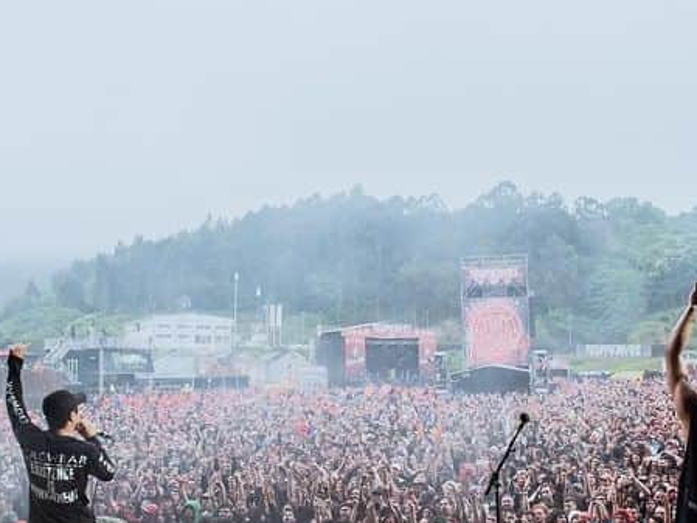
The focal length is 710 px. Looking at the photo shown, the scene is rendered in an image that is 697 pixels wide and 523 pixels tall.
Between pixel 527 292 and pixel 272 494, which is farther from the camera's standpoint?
pixel 527 292

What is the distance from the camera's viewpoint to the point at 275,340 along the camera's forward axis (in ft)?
65.1

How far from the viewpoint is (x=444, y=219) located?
21637 millimetres

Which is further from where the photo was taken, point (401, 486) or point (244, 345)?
point (244, 345)

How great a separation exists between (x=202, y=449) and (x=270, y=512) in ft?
16.3

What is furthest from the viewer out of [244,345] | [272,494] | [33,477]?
[244,345]

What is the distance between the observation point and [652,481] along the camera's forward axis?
25.5 ft

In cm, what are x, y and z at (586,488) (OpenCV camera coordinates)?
(288, 275, 810)

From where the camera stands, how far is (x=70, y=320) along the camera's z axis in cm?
1951

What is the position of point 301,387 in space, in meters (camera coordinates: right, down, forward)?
(-1.10, 3.25, 17.98)

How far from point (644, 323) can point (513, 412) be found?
3.20 metres

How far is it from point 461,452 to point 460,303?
5.79m

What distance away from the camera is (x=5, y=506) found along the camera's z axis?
372 inches

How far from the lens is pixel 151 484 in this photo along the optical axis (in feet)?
33.6

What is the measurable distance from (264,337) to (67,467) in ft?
52.8

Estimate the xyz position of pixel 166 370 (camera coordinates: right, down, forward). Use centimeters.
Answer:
(-458, 289, 1872)

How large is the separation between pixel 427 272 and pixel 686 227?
6915 millimetres

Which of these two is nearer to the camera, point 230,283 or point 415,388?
point 415,388

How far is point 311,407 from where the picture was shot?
15.9 meters

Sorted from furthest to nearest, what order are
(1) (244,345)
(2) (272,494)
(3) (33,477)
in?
(1) (244,345)
(2) (272,494)
(3) (33,477)

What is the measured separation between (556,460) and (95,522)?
719 cm

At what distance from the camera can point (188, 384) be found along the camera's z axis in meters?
18.4

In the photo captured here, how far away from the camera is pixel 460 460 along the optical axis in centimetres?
1149
